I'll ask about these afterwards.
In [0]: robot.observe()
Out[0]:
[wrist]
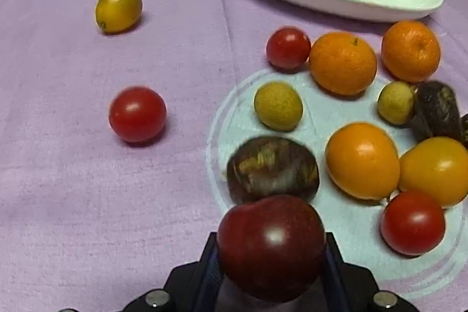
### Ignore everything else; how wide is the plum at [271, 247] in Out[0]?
I'd put it at 1.4 inches.

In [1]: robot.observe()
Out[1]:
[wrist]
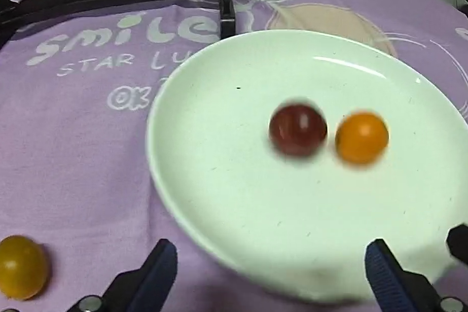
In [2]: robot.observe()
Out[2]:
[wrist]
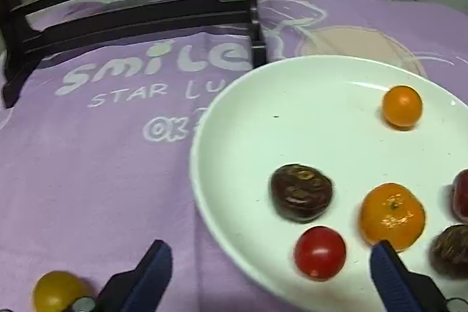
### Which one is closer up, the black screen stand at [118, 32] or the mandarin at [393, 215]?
Looks like the mandarin.

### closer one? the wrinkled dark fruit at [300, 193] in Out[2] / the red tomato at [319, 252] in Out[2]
the red tomato

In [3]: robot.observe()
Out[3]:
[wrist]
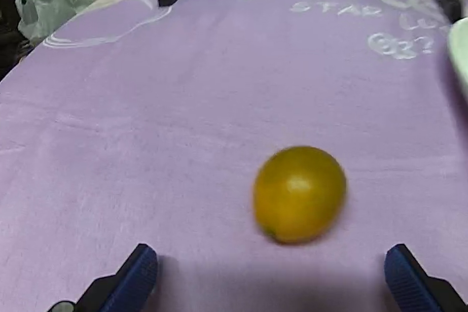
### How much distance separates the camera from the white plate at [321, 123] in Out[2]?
Roughly 10.7 inches from the viewpoint.

